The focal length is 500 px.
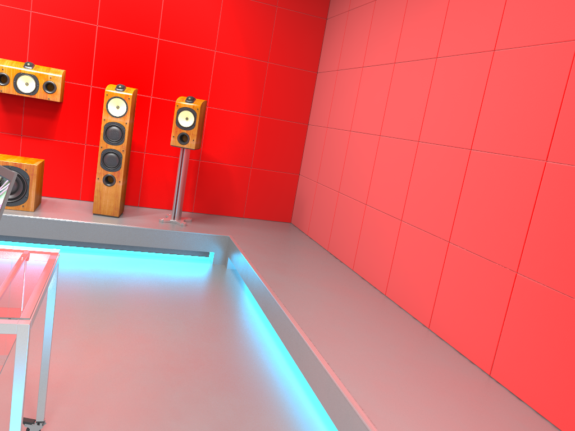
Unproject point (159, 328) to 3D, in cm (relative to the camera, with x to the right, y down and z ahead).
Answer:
(-71, 63, 276)

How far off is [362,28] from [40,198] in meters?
2.93

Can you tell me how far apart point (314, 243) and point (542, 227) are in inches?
94.4

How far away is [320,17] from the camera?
4.70 metres

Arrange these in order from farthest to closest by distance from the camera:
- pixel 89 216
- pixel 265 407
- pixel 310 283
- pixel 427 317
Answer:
pixel 89 216 → pixel 310 283 → pixel 427 317 → pixel 265 407

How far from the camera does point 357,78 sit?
3956 mm

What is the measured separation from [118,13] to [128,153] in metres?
1.20

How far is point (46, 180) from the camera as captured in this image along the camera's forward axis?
14.1 feet

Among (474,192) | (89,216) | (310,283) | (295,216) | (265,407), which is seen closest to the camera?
(265,407)

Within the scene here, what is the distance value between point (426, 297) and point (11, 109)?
141 inches

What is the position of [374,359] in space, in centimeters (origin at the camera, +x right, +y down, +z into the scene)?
(39, 65, 226)

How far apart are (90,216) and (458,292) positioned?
2807 mm

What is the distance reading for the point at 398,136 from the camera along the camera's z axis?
326 centimetres

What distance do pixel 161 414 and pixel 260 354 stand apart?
2.47 feet

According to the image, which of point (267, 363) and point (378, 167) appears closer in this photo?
point (267, 363)

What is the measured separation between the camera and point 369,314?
9.26 feet

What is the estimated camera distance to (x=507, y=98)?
2367 millimetres

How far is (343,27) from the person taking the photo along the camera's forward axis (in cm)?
433

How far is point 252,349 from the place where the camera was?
2.70m

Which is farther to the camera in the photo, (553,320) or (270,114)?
(270,114)

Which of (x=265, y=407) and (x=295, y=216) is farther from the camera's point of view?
(x=295, y=216)

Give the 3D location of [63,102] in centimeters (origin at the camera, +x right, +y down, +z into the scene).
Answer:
(-189, -95, 421)

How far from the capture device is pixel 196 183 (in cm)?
470
